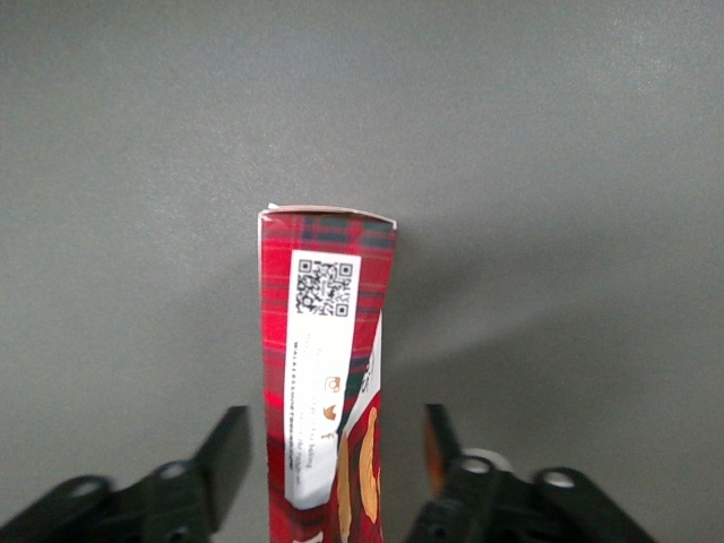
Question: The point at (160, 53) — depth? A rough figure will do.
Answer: 21 cm

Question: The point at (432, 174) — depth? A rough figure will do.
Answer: 22 cm

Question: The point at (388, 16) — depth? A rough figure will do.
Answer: 21 cm

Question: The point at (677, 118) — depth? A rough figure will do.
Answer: 22 cm

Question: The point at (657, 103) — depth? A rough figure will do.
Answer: 22 cm

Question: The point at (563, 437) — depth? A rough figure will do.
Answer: 24 cm

